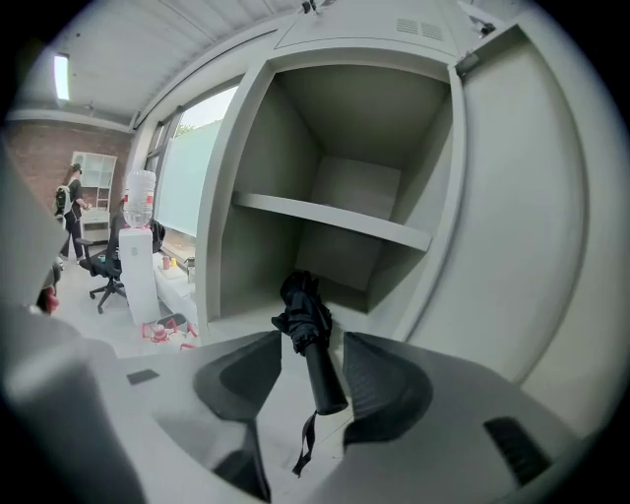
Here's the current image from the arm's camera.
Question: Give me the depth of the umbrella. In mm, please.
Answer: ~212 millimeters

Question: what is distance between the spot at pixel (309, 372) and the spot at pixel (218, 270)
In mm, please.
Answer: ~182 millimeters

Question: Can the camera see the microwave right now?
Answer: Nope

